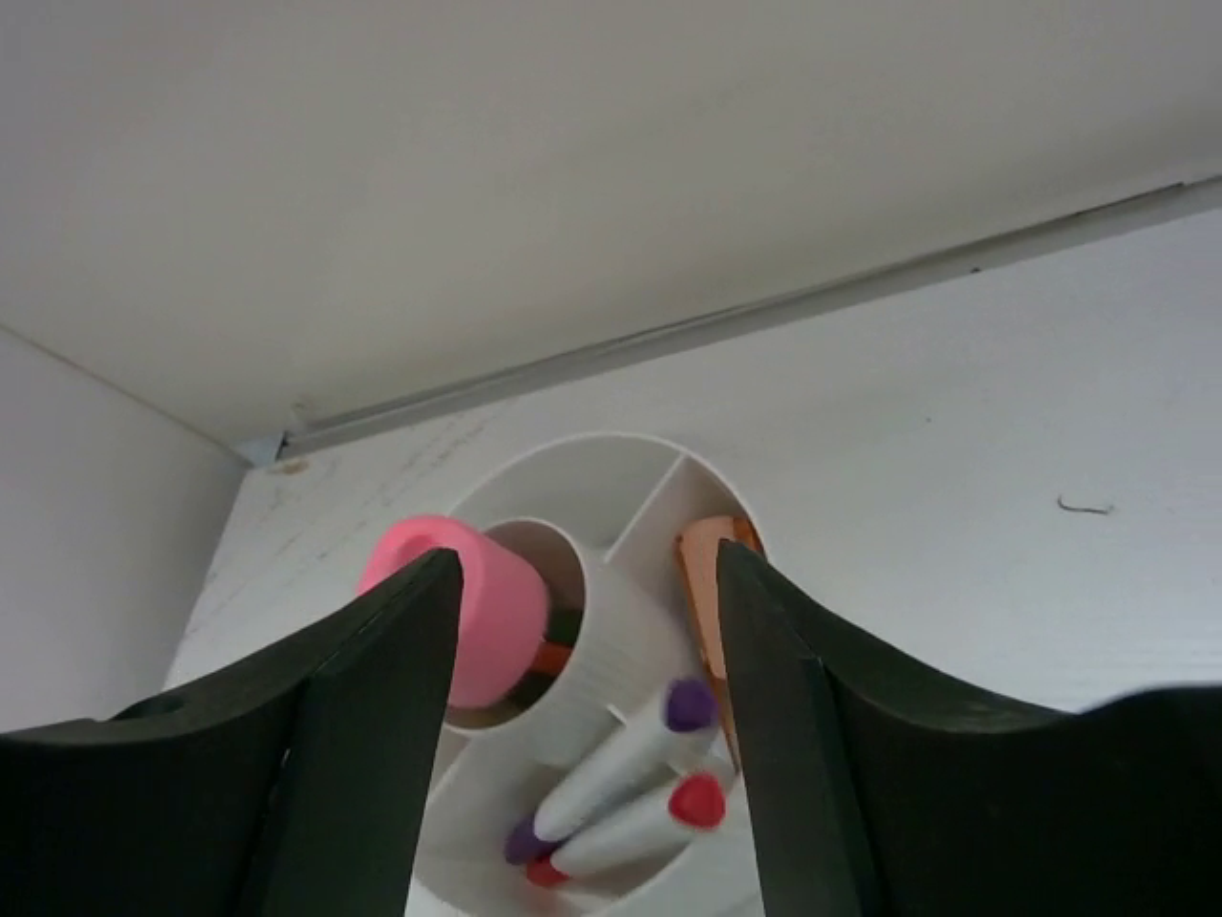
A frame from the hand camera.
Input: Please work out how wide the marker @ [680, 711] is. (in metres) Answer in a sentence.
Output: For the marker @ [680, 711], the width is 0.014 m.
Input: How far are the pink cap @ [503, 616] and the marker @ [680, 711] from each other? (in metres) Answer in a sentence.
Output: The actual distance between the pink cap @ [503, 616] and the marker @ [680, 711] is close to 0.049 m.
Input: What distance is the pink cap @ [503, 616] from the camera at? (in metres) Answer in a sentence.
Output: By my estimate, the pink cap @ [503, 616] is 0.186 m from the camera.
